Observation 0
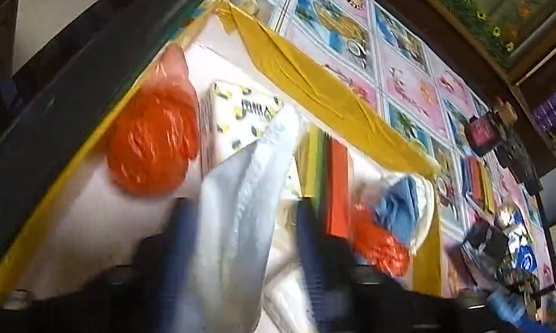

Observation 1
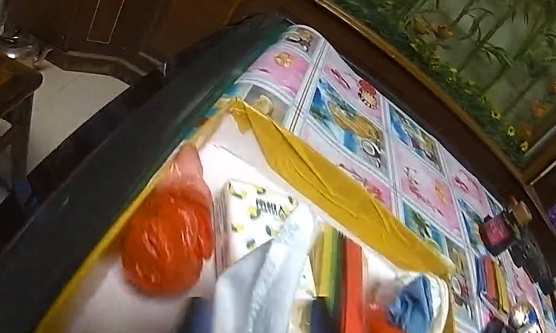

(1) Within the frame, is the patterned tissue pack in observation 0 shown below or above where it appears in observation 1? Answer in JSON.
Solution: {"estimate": "above"}
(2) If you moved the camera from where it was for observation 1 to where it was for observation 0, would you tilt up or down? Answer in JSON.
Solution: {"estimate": "down"}
